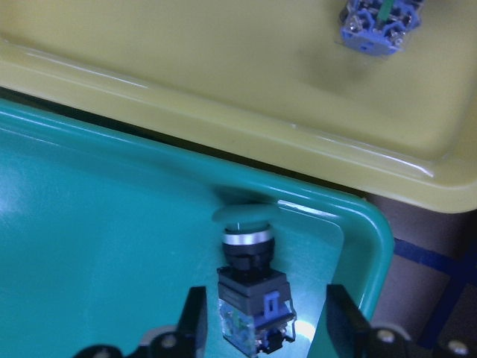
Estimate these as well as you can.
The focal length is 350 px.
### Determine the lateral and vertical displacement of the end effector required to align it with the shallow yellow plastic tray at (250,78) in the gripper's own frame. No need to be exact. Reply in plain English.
The sideways and vertical offset from the gripper's axis to the shallow yellow plastic tray at (250,78) is 1 centimetre left and 11 centimetres up.

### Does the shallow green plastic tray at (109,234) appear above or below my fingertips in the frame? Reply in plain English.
In the frame, the shallow green plastic tray at (109,234) is above the fingertips.

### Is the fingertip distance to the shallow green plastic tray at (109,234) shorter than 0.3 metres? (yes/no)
yes

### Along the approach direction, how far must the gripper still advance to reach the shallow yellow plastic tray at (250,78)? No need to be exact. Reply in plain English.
In the gripper's forward direction, the gap from the tips to the shallow yellow plastic tray at (250,78) measures 6 centimetres.

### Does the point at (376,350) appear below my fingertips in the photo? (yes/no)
Yes.

